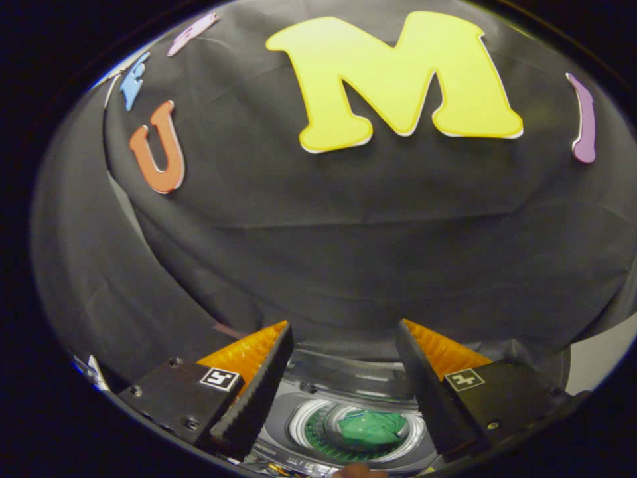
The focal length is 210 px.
Query: The washing machine at pixel <353, 388> or the black cloth wall at pixel <343, 252>: which one is farther away from the camera?
Result: That's the black cloth wall.
Query: need distance the washing machine at pixel <353, 388> to the black cloth wall at pixel <343, 252>
Result: They're about 33.3 cm apart.
Query: is the spot at <529, 231> further away than 20 cm from cam
Result: Yes
